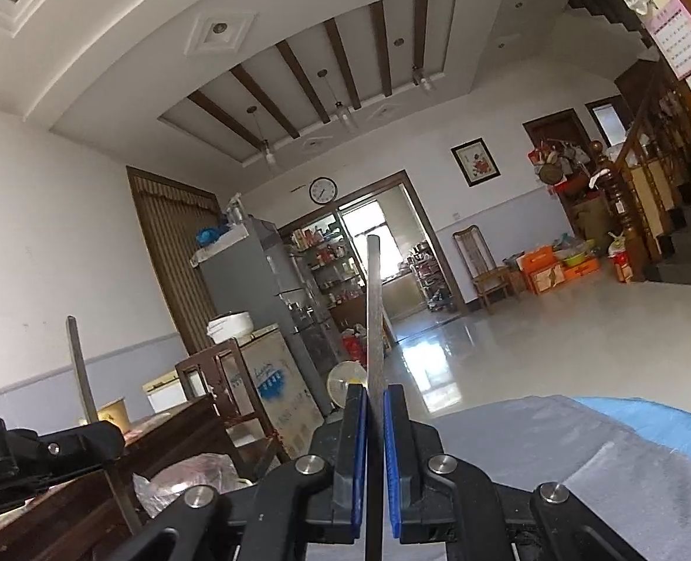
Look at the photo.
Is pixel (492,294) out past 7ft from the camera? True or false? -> True
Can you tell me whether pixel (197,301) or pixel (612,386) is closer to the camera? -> Pixel (612,386)
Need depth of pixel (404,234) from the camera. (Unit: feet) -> 15.2ft
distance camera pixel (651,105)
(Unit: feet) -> 6.8ft
